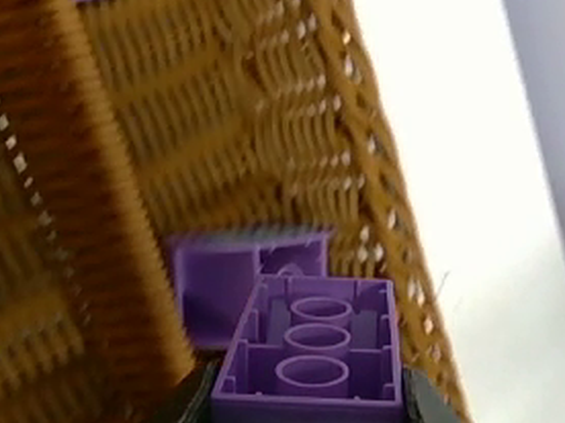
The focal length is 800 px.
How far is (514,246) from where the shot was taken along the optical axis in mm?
434

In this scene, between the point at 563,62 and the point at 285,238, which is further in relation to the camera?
the point at 563,62

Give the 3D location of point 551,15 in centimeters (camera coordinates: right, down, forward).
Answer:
(15.4, -11.2, 45.8)

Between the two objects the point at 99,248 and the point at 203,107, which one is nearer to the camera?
the point at 99,248

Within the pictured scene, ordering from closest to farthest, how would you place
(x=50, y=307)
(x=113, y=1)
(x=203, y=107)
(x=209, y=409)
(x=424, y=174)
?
(x=209, y=409) < (x=50, y=307) < (x=113, y=1) < (x=203, y=107) < (x=424, y=174)

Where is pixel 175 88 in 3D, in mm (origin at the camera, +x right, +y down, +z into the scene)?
(-36, -42, 284)

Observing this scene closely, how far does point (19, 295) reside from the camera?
0.240 meters

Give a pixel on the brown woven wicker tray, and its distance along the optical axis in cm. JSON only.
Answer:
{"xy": [203, 97], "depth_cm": 29.1}

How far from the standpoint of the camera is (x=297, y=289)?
181mm

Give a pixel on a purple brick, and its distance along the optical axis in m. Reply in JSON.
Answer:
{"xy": [308, 368], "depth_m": 0.145}

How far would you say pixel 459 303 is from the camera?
1.299 feet

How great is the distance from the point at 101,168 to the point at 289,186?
0.099 m

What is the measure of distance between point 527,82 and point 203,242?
304 millimetres

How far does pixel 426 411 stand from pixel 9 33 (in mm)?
157

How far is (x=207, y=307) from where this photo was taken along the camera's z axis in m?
0.244

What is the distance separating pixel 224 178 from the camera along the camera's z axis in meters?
0.294

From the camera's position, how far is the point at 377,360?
14.7 cm

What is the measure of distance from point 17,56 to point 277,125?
0.331ft

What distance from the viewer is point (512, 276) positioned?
0.431 m
